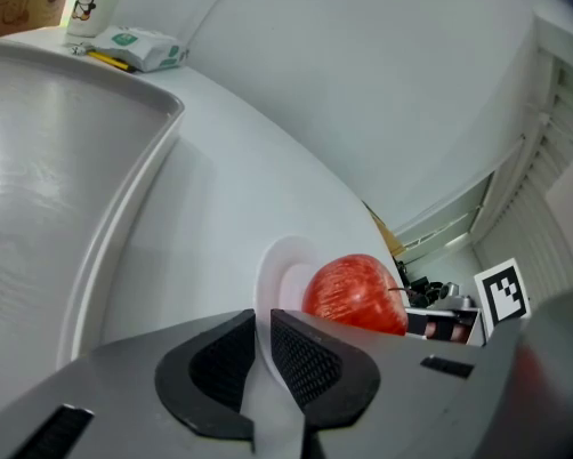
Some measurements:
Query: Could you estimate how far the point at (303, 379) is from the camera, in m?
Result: Looks like 0.070 m.
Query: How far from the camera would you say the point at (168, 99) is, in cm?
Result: 11.5 cm from the camera.
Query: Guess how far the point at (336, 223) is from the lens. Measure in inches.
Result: Around 13.3 in.
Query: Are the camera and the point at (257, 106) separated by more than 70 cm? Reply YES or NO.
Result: NO.
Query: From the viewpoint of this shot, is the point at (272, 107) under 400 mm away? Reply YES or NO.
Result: NO.
